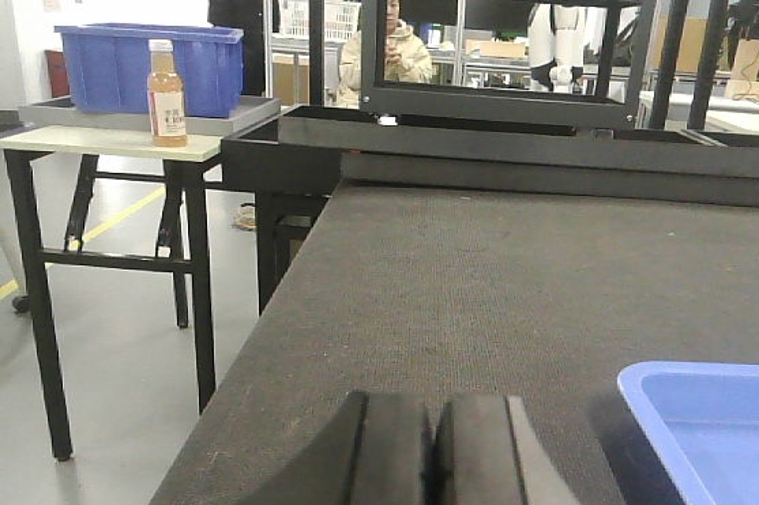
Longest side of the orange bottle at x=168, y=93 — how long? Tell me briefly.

Approximately 0.18 m.

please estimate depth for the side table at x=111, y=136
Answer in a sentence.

The depth is 1.26 m.

